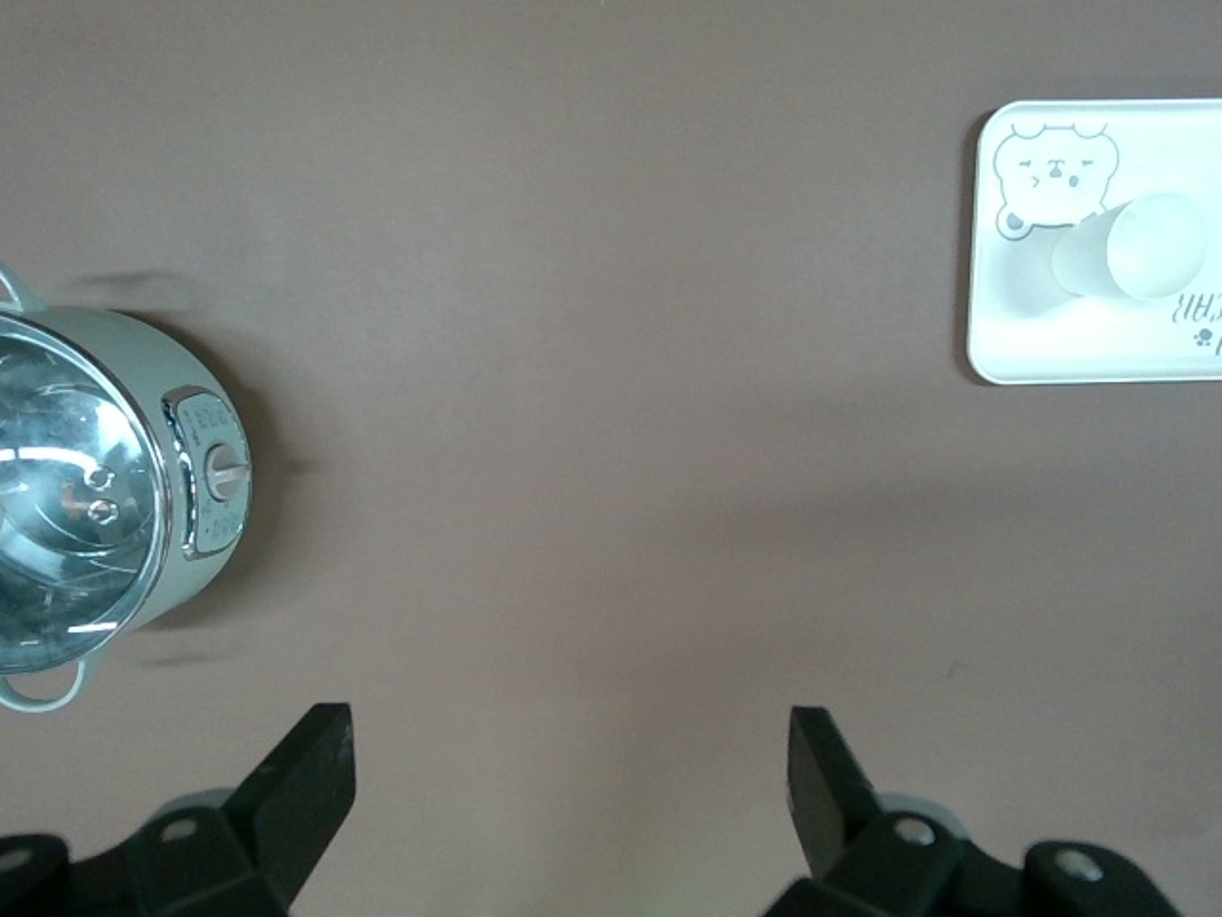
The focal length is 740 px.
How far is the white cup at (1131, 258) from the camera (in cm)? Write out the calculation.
Physical span ≈ 6.6 cm
Edge pixels: (1131, 201), (1131, 297)
Apparent span = 297 − 201 = 96 px
Depth = focal length × physical span ÷ apparent span = 740 × 6.6 ÷ 96 = 50.9 cm
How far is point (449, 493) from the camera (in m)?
0.619
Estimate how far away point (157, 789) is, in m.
0.651
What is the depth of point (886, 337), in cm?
61.1
